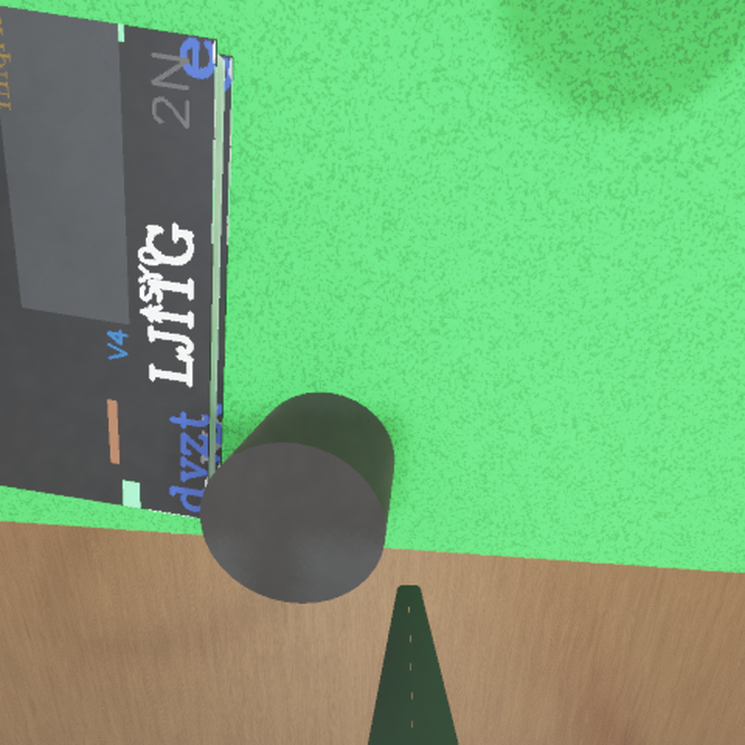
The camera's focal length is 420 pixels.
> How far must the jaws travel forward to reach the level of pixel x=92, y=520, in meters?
0.031 m
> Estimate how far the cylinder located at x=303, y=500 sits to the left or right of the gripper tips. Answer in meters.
left by 0.028 m
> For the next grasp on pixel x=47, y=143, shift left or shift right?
left
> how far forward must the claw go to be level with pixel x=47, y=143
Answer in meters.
0.021 m
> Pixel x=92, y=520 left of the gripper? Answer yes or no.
yes
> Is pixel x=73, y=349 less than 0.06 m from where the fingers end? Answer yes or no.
no
